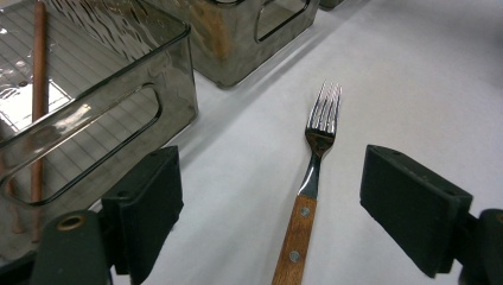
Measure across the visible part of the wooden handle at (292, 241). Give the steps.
Actual size ≈ 1.4 cm
Edges: (284, 239), (307, 245)
Apparent size = √((307 − 284)² + (245 − 239)²) = 24 px
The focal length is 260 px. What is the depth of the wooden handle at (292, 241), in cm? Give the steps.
Distance = focal length × actual size / apparent size = 260 × 1.4 / 24 = 15.2 cm
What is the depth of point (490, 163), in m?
0.202
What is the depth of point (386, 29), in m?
0.299
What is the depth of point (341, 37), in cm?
28.3
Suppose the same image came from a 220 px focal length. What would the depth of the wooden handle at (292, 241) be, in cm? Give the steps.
Distance = focal length × actual size / apparent size = 220 × 1.4 / 24 = 12.8 cm
